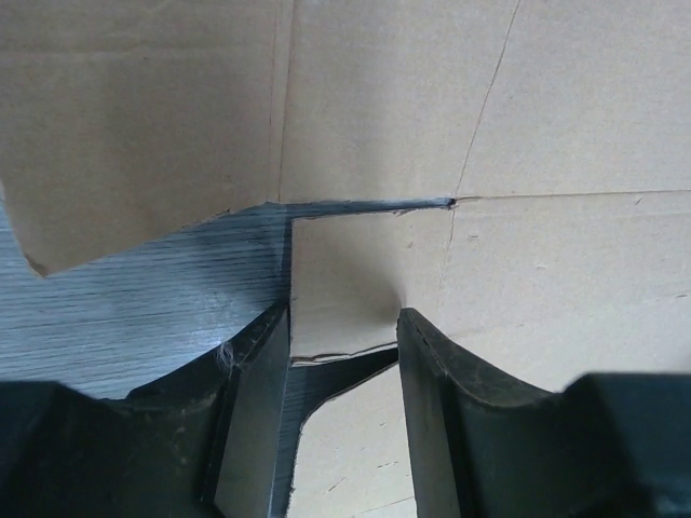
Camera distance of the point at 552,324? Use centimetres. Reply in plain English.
Seen from the camera, the point at 552,324 lies at a depth of 20.7 centimetres.
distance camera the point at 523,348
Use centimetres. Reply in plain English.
The range from the camera to the point at 523,348 is 20.9 centimetres.
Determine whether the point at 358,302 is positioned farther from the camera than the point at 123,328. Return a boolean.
true
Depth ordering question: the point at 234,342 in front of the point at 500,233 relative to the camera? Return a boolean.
true
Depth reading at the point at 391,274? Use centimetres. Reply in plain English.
From the lens, the point at 391,274 is about 15.3 centimetres away.
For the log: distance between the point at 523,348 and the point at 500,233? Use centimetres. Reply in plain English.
The direct distance between the point at 523,348 and the point at 500,233 works out to 7.8 centimetres.
